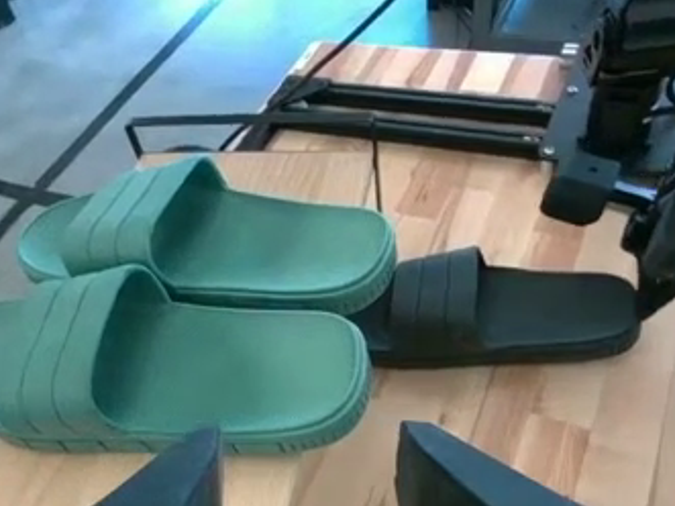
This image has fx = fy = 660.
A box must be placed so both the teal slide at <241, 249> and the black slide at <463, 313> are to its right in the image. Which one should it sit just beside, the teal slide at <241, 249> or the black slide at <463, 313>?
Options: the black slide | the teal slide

the teal slide

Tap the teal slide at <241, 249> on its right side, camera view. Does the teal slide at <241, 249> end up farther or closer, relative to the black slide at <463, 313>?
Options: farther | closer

farther

